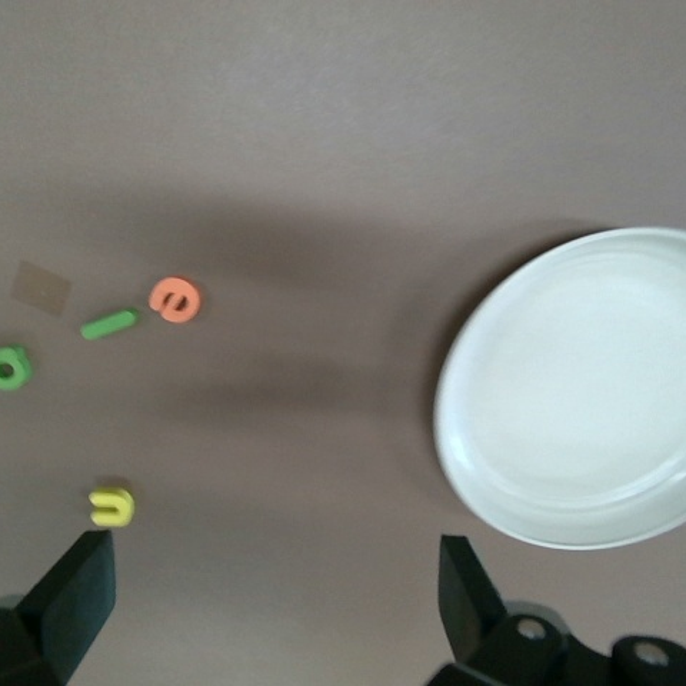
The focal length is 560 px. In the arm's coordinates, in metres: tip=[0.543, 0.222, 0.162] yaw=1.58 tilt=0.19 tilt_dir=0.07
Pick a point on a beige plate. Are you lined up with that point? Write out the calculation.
Beige plate: pixel (609, 386)
Where the gripper would land: (293, 360)
Offset right in the image ≈ 0.189 m
Offset up in the image ≈ -0.017 m
Image right, in the arm's axes = (cos(yaw), sin(yaw)) = (cos(1.58), sin(1.58)) = (-0.009, 1.000)
Image up, in the arm's axes = (-sin(yaw), cos(yaw)) = (-1.000, -0.009)
Move = offset right × image right + offset up × image up = 0.189 × (-0.009, 1.000) + (-0.017) × (-1.000, -0.009) = (0.015, 0.189) m
Goal = tip + move = (0.543, 0.222) + (0.015, 0.189) = (0.558, 0.411) m
Length of the move = √(0.015² + 0.189²) = 0.190 m
Lined up (within 0.02 m)? 0.190 ≥ 0.02, so no
